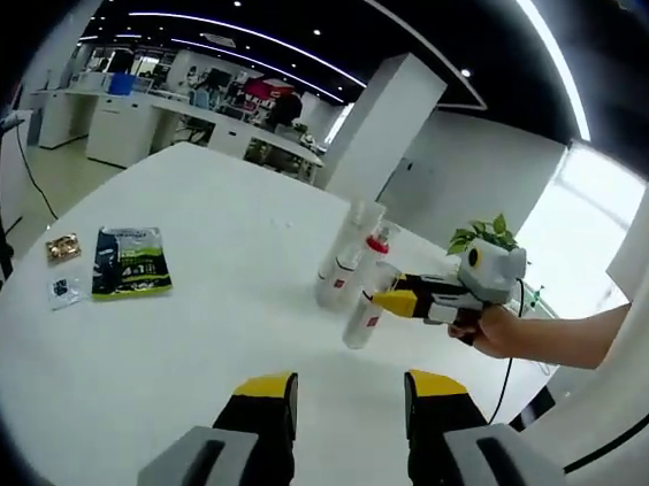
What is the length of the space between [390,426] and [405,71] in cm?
317.3

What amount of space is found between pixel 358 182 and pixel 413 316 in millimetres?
2808

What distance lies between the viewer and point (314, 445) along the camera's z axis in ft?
0.575

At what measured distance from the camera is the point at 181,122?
271.4cm

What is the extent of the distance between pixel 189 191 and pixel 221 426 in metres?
0.573

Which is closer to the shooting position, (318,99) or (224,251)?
(224,251)

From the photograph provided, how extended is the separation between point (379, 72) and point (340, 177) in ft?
5.262

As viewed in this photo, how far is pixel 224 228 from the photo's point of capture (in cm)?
45.7

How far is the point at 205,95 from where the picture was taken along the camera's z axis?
8.547 ft

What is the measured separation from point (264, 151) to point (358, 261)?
330.6cm

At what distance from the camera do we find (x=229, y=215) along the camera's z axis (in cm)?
51.0

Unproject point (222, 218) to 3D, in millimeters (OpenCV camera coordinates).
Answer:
(-216, -53, 482)

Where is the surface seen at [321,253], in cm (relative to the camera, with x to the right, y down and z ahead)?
(-0.7, 2.4, 57.0)

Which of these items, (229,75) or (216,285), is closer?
(216,285)

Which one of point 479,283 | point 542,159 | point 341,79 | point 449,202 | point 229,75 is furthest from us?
point 341,79

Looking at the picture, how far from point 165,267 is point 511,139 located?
342.2cm

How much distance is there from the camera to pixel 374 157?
279.6 centimetres

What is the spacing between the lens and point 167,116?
218.5cm

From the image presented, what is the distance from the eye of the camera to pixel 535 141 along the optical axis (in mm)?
1862

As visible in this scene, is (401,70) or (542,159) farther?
(401,70)

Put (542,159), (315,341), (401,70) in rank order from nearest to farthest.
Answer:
1. (315,341)
2. (542,159)
3. (401,70)

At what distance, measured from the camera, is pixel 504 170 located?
2.212 metres

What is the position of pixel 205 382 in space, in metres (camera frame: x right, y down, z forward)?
(-0.120, 0.131, 0.188)
